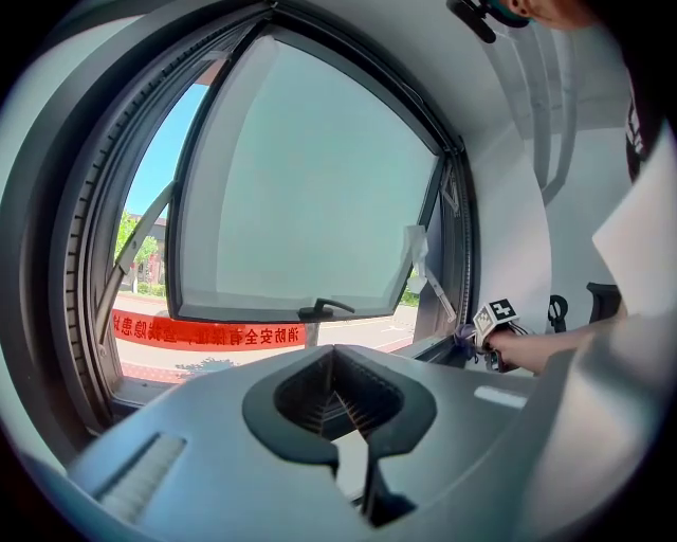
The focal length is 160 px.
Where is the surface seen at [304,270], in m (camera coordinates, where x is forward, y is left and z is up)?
(0.455, 0.091, -0.003)

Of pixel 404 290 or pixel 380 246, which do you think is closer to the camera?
pixel 380 246

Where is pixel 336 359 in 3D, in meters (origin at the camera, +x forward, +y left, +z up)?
(0.096, -0.001, -0.059)

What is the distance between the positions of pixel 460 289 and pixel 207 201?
2.576 ft

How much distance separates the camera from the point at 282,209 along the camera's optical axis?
0.37 m

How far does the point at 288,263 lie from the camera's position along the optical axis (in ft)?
1.39

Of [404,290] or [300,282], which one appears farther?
[404,290]

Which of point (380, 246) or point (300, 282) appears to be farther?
point (380, 246)

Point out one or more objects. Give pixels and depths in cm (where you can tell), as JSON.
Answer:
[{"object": "open sash", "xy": [317, 181], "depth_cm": 38.9}, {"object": "red banner", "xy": [206, 335]}]

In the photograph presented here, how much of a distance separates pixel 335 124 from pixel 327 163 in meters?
0.12

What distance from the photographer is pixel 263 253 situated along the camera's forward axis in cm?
38.3

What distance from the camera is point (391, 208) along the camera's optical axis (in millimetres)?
542

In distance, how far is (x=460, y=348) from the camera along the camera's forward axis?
41.1 centimetres

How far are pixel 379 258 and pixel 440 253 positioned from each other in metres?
0.27

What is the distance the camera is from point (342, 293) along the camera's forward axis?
0.56 meters

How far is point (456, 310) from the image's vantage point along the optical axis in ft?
1.60

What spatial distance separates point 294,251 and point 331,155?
0.932 feet

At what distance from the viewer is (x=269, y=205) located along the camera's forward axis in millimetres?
353
